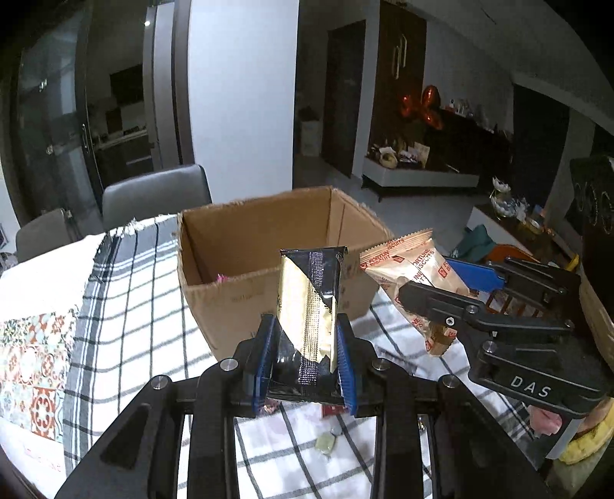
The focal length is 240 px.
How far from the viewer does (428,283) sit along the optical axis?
12.8 cm

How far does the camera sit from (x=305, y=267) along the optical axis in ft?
0.42

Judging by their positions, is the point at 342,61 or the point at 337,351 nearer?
the point at 337,351

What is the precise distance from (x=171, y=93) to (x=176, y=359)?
4.422ft

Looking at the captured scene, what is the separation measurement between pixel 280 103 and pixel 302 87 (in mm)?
2503

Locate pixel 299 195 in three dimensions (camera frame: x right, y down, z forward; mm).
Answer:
(-8, -95, 334)

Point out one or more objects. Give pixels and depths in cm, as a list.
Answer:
- cardboard box [230, 245]: 33.8 cm

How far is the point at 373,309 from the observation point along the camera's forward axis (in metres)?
0.36

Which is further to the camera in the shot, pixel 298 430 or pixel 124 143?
pixel 124 143

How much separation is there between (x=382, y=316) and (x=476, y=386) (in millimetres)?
197

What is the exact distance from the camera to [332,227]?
383mm

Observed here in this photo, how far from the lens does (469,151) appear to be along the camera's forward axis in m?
2.46

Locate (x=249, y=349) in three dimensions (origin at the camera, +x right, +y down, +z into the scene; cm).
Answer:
(-2.3, 3.6, 9.1)

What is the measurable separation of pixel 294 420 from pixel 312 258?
0.21 metres

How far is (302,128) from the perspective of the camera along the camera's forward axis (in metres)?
3.07

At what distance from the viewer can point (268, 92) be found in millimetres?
1047

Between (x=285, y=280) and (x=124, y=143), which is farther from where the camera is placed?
(x=124, y=143)

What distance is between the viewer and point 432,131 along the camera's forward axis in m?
2.18
